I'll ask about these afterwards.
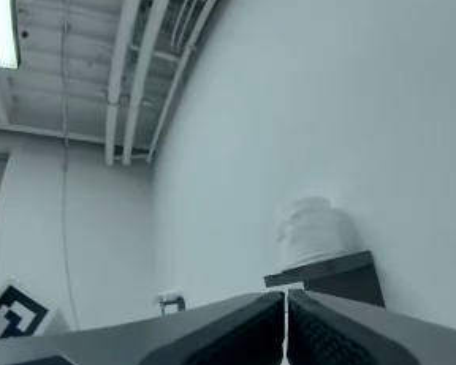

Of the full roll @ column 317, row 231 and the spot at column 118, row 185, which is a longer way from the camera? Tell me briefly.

Farther: the spot at column 118, row 185

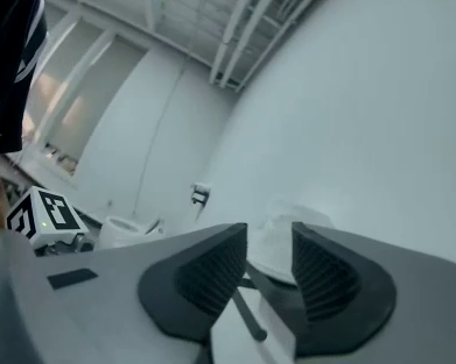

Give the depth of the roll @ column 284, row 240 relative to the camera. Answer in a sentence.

It's roughly 0.23 m from the lens.

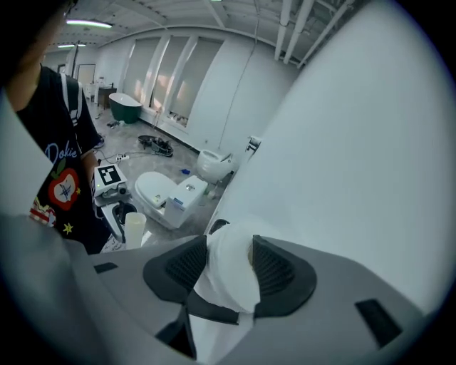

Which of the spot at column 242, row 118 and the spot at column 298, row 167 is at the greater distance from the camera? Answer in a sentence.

I think the spot at column 242, row 118.

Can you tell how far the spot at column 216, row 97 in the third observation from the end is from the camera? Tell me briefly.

Looks like 1.04 m.

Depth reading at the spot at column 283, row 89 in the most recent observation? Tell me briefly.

Close to 1.36 m.

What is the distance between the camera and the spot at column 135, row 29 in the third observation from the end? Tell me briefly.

About 1.41 m.

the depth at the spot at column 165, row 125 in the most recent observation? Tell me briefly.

Approximately 2.24 m.

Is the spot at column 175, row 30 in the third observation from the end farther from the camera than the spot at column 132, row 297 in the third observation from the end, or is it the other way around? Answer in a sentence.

That's the spot at column 132, row 297 in the third observation from the end.

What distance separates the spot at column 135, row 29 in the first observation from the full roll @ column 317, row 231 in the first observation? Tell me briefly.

About 1.69 m.

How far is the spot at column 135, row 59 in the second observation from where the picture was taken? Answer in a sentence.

That's 2.16 m.

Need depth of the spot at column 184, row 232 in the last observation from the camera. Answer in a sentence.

It's roughly 1.06 m from the lens.

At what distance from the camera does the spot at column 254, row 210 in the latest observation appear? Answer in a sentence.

I'd estimate 0.33 m.

